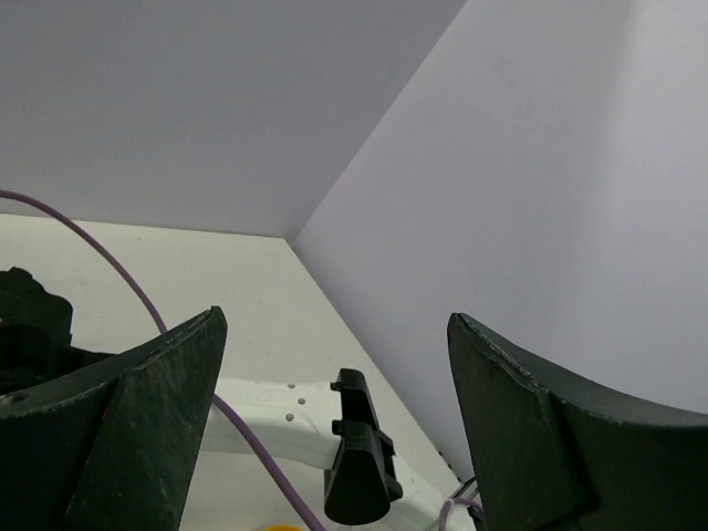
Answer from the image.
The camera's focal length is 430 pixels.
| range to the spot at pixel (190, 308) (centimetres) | 75 |
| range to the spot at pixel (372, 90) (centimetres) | 92 |
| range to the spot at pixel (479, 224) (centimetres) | 87 |
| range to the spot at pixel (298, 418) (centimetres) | 37 |
